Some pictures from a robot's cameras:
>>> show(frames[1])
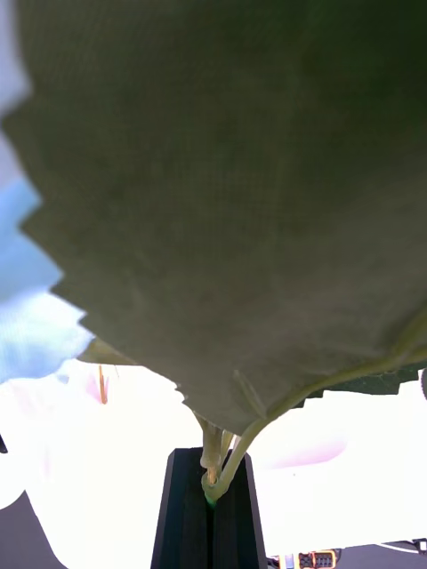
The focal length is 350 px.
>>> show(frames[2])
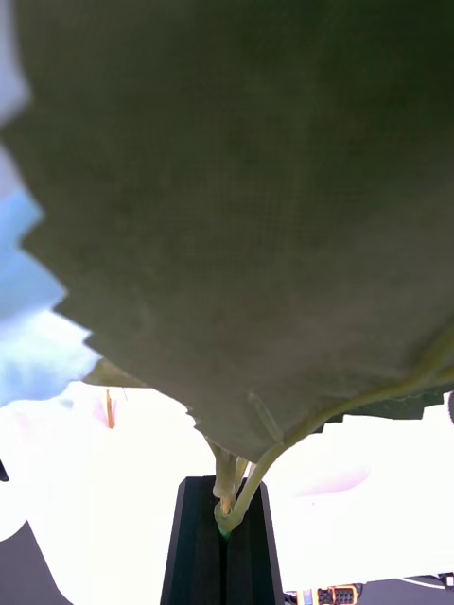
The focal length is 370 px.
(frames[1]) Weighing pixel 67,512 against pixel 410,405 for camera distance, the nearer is pixel 410,405.
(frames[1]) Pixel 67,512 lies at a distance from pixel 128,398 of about 20.1 cm.
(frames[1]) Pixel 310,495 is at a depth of 38.5 cm.
